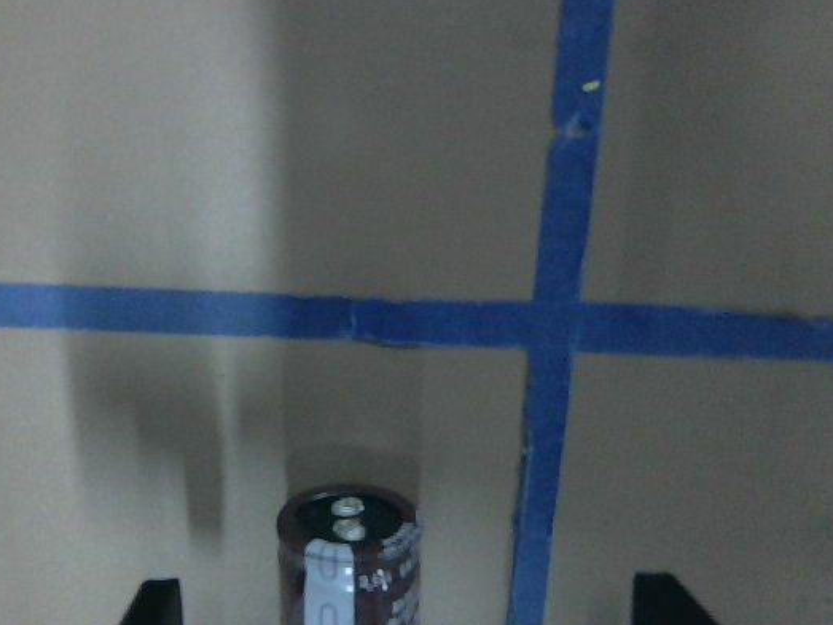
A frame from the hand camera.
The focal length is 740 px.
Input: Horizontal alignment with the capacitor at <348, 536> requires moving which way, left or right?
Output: Left for the capacitor at <348, 536>.
